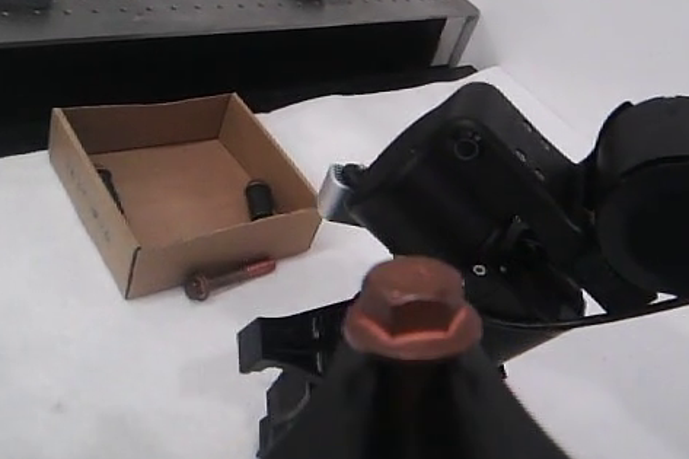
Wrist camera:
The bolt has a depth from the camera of 51.7 centimeters.
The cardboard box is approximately 16.5 centimeters in width.
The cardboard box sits 49.9 centimeters from the camera.
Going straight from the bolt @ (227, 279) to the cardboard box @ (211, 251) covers 2.9 centimeters.
